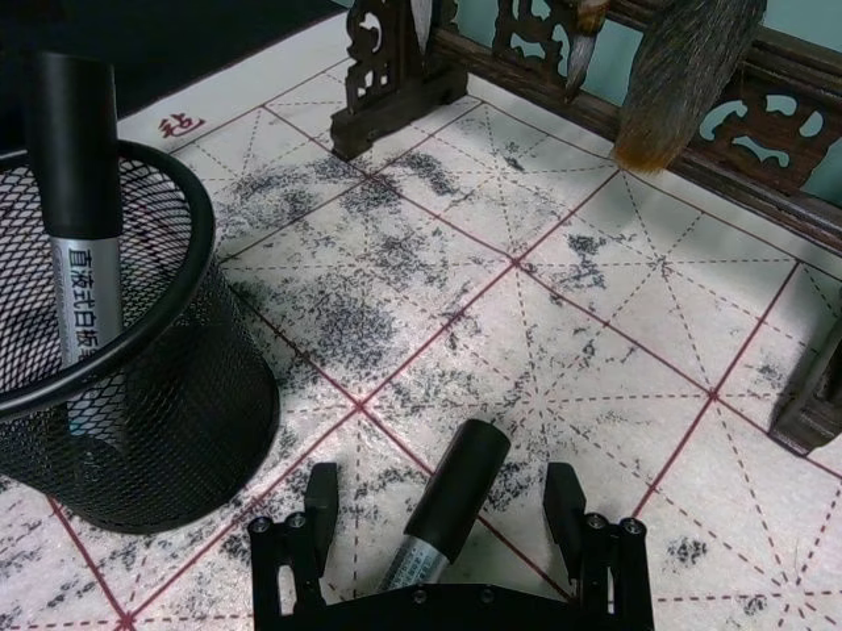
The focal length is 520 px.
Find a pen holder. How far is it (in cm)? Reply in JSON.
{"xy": [179, 395], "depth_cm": 13.3}
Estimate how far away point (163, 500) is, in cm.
15.9
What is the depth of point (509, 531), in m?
0.18
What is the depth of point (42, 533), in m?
0.17
